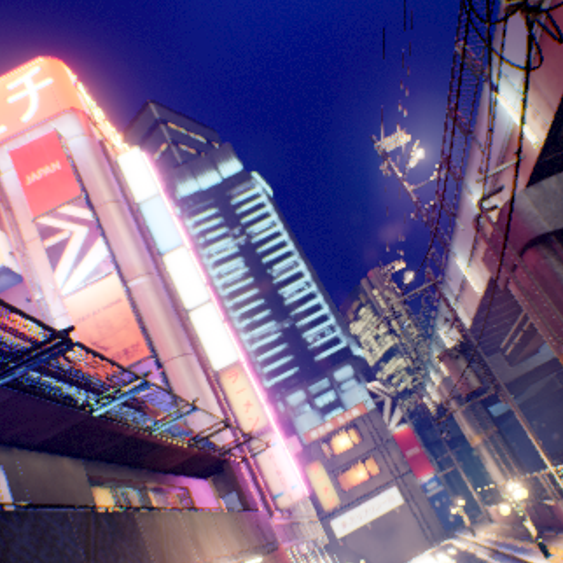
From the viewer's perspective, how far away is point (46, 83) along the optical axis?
3250cm

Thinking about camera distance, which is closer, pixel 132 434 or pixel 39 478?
pixel 39 478

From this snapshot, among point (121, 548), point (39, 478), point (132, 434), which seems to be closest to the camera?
point (121, 548)

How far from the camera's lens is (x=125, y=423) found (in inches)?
433

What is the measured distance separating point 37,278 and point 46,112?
9674 millimetres

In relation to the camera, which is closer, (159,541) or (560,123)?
(159,541)

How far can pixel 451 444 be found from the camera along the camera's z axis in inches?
2316

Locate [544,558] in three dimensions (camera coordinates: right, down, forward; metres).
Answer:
(8.31, 8.77, 16.15)

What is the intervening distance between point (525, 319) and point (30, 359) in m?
26.6

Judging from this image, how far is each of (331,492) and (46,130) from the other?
88.3 feet

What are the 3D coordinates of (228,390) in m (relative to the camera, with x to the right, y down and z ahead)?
(-2.36, 5.17, 25.74)

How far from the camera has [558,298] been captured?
1487 cm

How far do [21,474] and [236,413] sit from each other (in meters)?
16.3

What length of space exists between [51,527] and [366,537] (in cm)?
4155

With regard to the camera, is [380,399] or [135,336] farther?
[380,399]

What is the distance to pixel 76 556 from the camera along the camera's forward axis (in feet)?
23.0

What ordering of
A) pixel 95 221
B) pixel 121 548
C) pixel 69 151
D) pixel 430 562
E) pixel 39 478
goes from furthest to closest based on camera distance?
pixel 430 562 > pixel 69 151 > pixel 95 221 > pixel 39 478 > pixel 121 548

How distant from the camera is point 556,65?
39.2ft

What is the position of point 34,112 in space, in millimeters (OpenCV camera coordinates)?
(-12790, -8604, 31841)

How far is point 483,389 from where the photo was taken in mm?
34506

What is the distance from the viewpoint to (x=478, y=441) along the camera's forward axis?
33.9 meters

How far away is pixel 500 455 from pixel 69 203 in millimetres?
28361

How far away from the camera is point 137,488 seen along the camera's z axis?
13.9 m
